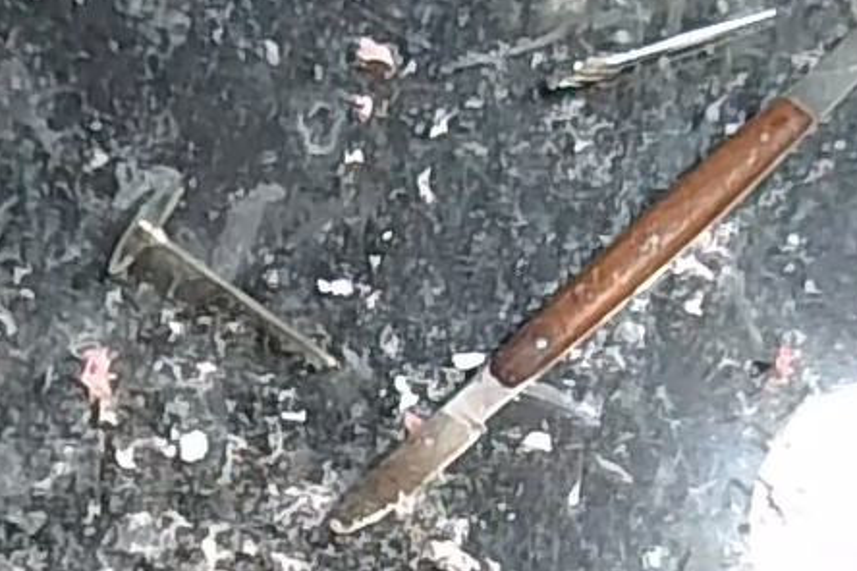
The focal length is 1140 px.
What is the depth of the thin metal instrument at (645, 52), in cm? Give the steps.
Edges: (544, 83), (777, 16)
Real span ≈ 5.2 cm
Span in the image = sqrt((777 - 544)^2 + (83 - 16)^2) = 242 px
Distance = focal length * real span / span in the image = 1140 * 5.2 / 242 = 24.5 cm
